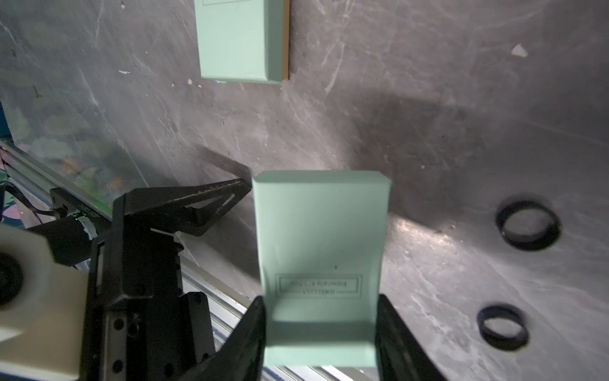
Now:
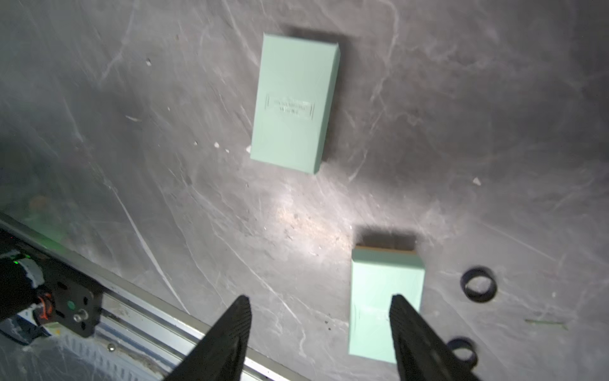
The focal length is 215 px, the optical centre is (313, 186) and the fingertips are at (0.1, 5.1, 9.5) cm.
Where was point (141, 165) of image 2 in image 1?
[138, 119]
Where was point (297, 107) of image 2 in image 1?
out of view
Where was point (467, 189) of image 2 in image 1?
[502, 68]
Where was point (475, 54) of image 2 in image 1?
out of view
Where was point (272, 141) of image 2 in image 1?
[218, 47]
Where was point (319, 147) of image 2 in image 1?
[269, 42]
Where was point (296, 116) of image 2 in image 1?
[235, 4]
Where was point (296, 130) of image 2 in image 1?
[238, 23]
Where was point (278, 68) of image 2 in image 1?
out of view
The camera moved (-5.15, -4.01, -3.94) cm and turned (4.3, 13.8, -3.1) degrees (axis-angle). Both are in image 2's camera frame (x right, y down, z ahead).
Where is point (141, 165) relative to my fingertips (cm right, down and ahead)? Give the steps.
Same point in image 1: (138, 119)
Lens distortion: small
With the camera's turn undone = (138, 119) rotated by (-4.3, -13.8, 3.1) degrees = (40, 107)
Shift in x = 40 - 141 = -101 px
Pixels from centre = 40 - 313 = -273 px
Depth = (focal length × move right - pixels from centre × move ahead) / shift = (215 × (-5.15) - (-273) × (-3.94)) / (-101) = (-1107.25 - 1075.62) / (-101) = -2182.87 / (-101) = 21.6 cm
Right of the camera ≈ -17.4 cm
Down from the camera ≈ -1.9 cm
Offset = (right, down, depth) - fingertips = (-17.4, -1.9, 21.6) - (0.1, 5.1, 9.5) = (-17.5, -7.0, 12.1) cm
Would closing now pinch that exact spot? no
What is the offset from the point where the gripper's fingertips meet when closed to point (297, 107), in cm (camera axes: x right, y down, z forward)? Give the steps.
Same point in image 1: out of view, so can't triangulate
Depth by eye ≈ 14.5 cm
Right of the camera ≈ -1.1 cm
Down from the camera ≈ -5.0 cm
Offset = (right, down, depth) - fingertips = (-1.1, -5.0, 14.5) - (0.1, 5.1, 9.5) = (-1.2, -10.1, 5.0) cm
Would closing now pinch that exact spot? no
